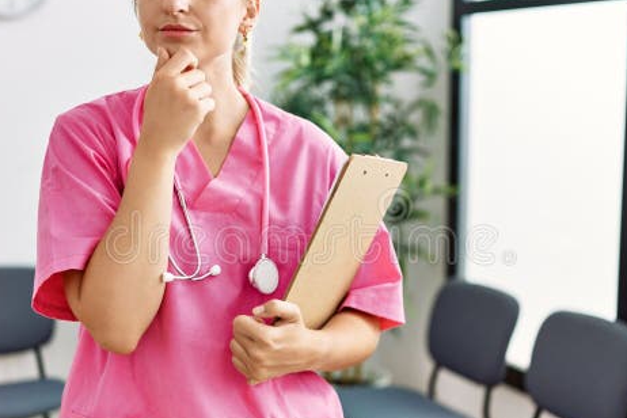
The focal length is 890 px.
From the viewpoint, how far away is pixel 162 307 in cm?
103

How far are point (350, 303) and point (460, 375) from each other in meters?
1.79

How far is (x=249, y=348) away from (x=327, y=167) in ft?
0.98

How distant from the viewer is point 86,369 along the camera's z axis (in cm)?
107

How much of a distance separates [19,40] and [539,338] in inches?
77.5

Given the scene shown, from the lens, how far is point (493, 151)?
3.16 m

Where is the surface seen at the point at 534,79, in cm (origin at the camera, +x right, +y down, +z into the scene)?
(72, -42, 292)

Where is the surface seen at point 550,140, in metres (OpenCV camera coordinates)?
(0.76, -0.22, 2.85)

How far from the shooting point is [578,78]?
2.71m

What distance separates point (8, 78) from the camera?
120 inches

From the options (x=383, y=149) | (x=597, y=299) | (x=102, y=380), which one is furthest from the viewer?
(x=383, y=149)

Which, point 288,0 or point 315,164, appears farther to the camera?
point 288,0

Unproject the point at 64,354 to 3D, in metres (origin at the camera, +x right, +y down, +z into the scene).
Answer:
(-0.90, 0.53, 3.22)

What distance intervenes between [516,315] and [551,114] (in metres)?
0.66

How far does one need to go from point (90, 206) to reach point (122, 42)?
2.29 metres

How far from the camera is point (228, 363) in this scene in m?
1.03

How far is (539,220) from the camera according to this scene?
2.91m

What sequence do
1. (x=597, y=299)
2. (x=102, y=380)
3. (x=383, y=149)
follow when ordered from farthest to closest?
1. (x=383, y=149)
2. (x=597, y=299)
3. (x=102, y=380)

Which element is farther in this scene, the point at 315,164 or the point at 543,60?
the point at 543,60

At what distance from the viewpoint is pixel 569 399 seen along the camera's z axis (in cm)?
241

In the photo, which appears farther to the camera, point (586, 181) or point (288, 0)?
point (288, 0)

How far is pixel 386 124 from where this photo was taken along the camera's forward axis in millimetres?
3257

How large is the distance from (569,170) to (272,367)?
1.98 meters
